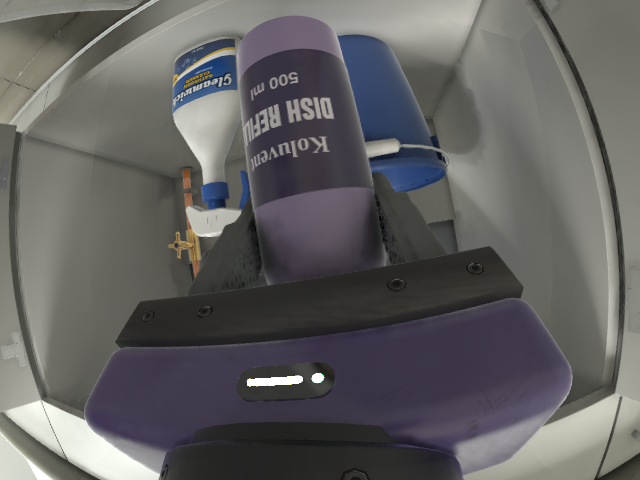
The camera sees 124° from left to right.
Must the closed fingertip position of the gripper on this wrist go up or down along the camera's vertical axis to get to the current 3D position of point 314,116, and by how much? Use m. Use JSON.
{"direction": "up", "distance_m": 0.033}

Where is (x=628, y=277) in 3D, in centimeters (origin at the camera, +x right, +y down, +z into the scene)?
(26.9, 3.3, 15.4)

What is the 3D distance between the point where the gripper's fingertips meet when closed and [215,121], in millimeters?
213

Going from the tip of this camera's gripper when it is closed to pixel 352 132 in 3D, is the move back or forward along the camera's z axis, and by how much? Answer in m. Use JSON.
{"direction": "back", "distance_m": 0.046}

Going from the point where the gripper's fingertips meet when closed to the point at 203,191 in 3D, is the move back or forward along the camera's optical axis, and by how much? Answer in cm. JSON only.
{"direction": "forward", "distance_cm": 13.7}

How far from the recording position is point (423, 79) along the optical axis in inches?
20.13

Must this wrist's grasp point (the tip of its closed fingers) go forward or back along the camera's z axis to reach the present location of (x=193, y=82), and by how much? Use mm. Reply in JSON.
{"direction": "forward", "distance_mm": 127}

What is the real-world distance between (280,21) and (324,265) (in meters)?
0.133

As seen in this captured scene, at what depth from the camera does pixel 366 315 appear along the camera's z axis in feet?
0.204

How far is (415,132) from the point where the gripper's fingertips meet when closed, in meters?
0.232

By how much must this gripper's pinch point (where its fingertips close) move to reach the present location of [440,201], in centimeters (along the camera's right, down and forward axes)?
(31.6, -7.6, 53.9)

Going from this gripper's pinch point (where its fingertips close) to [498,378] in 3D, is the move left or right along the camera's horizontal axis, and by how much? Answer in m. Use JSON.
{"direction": "right", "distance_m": 0.032}

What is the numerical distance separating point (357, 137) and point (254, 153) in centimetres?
5.2

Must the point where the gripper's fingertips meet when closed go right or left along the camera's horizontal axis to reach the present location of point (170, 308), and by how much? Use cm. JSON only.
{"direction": "left", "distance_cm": 4.3}

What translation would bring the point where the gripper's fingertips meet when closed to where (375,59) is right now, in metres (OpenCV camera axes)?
(0.079, -0.228, 0.170)

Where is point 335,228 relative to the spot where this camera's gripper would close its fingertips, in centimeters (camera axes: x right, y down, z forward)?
(0.8, 1.9, -5.7)

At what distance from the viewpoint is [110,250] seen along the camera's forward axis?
56.8 centimetres

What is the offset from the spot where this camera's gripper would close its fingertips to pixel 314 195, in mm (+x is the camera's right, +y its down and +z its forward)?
(-1, 5, -57)

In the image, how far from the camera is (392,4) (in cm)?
29.7

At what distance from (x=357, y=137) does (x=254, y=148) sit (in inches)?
2.03
